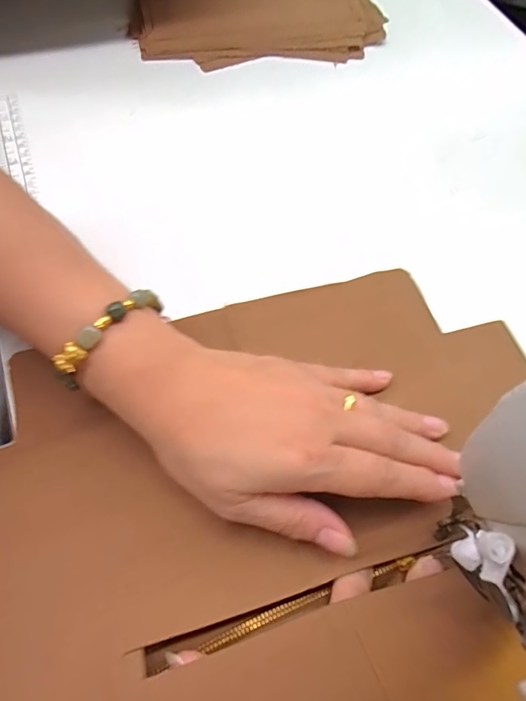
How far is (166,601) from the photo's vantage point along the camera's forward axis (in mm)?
212

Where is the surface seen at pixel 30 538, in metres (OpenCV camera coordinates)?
(-0.118, 0.095, 0.222)

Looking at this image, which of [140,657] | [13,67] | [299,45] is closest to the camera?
[140,657]

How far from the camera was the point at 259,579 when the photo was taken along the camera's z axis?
22.1 cm

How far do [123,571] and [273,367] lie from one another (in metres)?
0.126

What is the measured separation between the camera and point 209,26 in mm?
396

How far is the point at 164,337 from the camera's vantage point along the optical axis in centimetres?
22.9

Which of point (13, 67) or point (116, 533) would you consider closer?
point (116, 533)

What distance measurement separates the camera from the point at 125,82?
38.0 cm

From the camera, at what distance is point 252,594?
0.217m

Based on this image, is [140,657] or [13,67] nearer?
[140,657]

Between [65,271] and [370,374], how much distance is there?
0.182m

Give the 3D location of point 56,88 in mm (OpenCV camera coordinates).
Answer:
(-181, -229, 367)

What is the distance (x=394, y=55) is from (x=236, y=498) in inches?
17.28

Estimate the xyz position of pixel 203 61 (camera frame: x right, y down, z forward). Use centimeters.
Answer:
(-5.4, -26.2, 38.7)

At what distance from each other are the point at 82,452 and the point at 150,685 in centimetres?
11.3

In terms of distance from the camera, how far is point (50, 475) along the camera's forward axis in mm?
236

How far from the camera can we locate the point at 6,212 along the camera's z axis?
0.217m

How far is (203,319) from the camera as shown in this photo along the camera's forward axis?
0.930ft

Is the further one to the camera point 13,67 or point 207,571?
point 13,67

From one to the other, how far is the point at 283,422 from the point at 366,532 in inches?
3.13

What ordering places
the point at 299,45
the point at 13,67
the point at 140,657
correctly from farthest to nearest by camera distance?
the point at 299,45, the point at 13,67, the point at 140,657

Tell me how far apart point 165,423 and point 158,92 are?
12.63 inches
